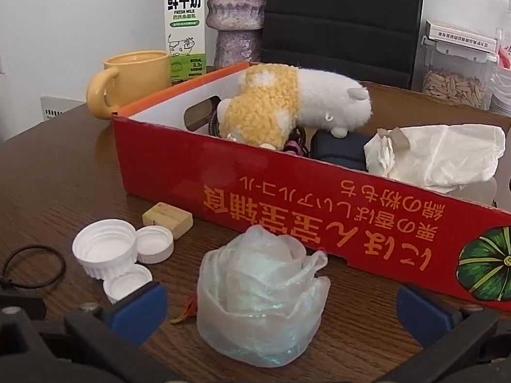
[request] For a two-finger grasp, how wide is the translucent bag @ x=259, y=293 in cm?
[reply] 5.7 centimeters
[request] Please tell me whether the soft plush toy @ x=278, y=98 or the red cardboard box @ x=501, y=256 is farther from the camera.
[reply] the soft plush toy
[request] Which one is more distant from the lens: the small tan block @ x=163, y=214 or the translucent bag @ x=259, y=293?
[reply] the small tan block
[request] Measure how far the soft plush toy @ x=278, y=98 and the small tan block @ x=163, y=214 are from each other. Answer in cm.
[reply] 12.9 centimeters
